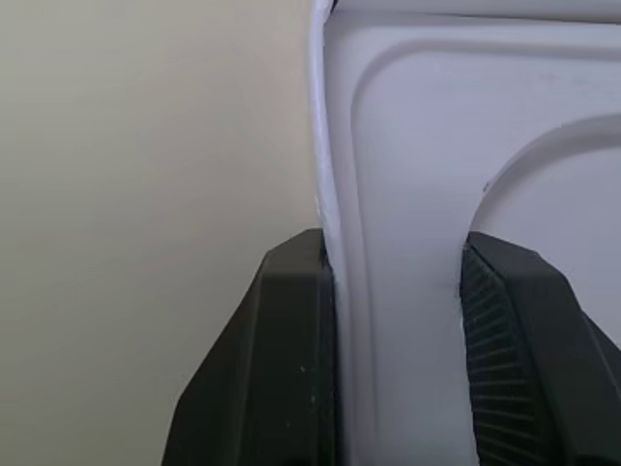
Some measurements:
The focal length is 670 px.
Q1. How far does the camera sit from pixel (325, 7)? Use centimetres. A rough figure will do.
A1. Roughly 10 centimetres from the viewpoint.

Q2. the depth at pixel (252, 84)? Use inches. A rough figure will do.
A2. About 4 inches from the camera.

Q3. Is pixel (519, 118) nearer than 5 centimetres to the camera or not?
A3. No.

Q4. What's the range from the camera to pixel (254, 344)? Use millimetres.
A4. Around 68 millimetres.

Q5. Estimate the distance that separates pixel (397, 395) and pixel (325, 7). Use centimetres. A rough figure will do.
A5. Approximately 6 centimetres.

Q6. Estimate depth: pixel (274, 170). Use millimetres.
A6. Approximately 97 millimetres.

